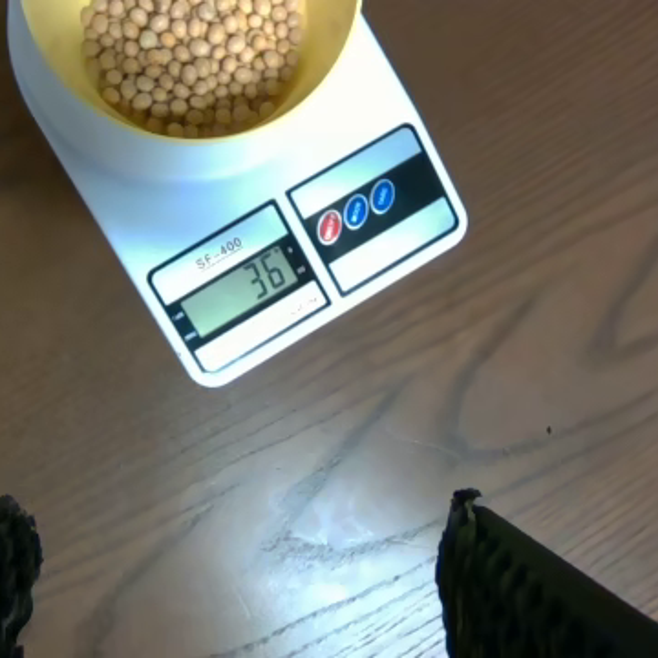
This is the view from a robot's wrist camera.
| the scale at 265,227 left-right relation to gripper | Right |
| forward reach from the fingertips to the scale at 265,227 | 19.1 cm |
